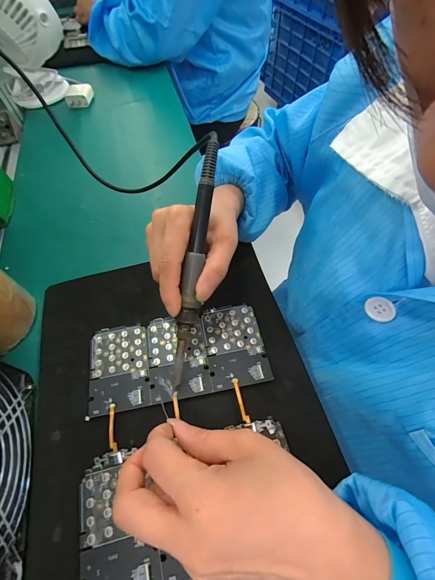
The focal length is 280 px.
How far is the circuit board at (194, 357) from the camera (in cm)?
26.6
